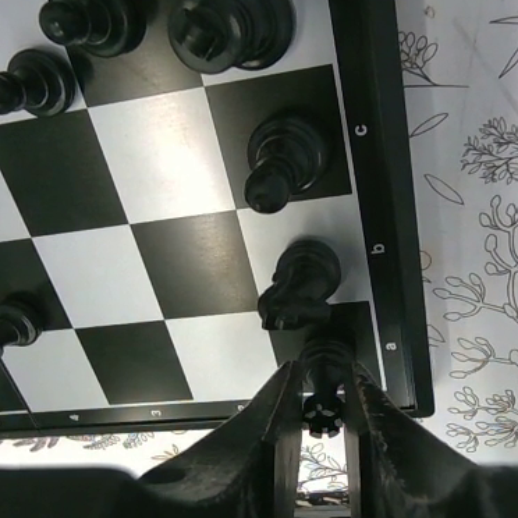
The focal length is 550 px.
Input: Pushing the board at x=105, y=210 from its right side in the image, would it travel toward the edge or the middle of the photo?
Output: the edge
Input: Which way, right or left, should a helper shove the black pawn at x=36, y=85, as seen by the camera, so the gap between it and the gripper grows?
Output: left
